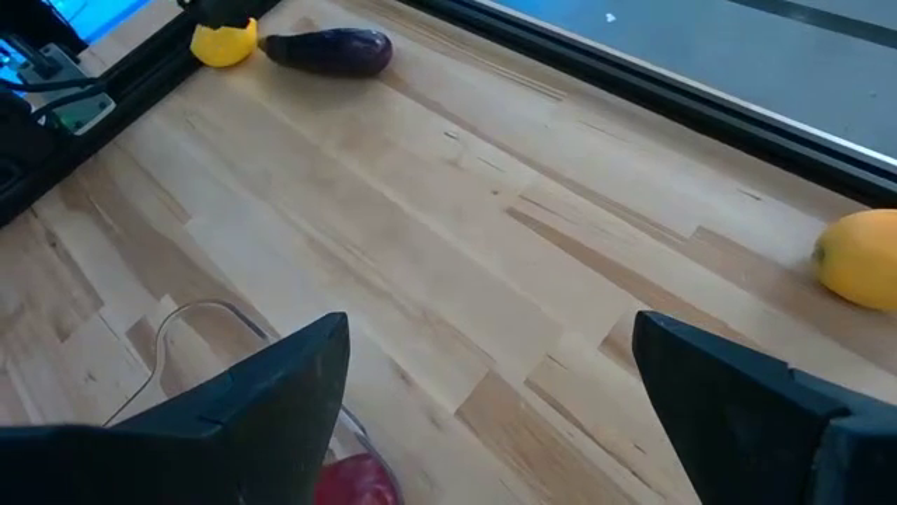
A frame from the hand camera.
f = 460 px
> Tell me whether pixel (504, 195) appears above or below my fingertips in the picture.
Above
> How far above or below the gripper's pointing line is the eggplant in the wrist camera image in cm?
up: 8.6
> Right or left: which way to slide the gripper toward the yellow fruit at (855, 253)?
right
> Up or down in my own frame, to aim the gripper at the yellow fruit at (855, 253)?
down
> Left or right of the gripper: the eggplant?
left
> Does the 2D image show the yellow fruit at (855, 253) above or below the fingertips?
Above
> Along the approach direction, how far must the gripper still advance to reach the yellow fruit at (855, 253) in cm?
13.7
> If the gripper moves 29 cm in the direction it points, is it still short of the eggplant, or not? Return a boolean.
True
